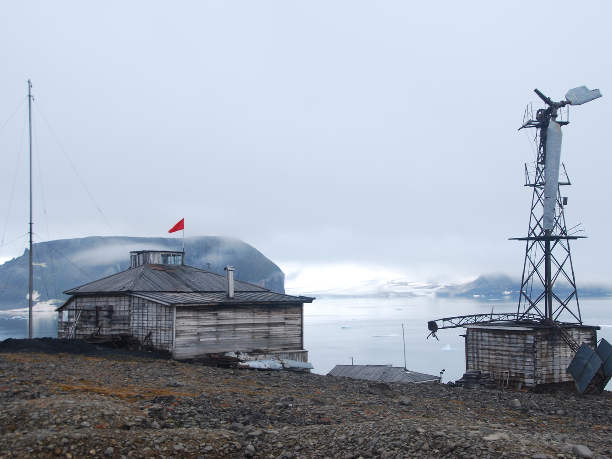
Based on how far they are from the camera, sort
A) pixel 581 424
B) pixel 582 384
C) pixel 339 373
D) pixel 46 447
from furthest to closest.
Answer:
pixel 339 373, pixel 582 384, pixel 581 424, pixel 46 447

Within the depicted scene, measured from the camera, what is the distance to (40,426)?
447 inches

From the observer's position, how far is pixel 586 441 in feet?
39.9

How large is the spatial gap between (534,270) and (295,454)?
29914 mm

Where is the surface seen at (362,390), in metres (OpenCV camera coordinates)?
(2.40, 6.80, 21.94)

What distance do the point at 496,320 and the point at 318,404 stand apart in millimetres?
23062

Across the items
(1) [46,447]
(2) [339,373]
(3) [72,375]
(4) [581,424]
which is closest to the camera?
(1) [46,447]

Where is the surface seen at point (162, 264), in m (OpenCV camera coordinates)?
(-11.34, 2.81, 41.18)

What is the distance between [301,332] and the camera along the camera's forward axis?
35537mm

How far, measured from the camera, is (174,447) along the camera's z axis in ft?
36.1

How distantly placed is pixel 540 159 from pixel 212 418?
32.1m

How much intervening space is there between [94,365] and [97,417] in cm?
1239

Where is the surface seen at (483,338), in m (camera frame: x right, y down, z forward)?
(11.14, 6.83, 32.48)

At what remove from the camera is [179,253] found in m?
42.6

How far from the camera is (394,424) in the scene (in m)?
12.5

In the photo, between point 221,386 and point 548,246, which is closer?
point 221,386

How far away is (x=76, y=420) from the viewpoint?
38.3 ft

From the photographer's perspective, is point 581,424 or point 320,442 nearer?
point 320,442

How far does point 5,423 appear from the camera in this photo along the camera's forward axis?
37.8 ft

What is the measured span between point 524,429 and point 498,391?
13.7 meters

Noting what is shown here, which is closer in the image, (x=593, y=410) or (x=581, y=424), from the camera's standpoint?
(x=581, y=424)

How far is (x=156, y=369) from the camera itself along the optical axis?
939 inches

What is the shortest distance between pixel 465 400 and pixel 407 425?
1059 cm
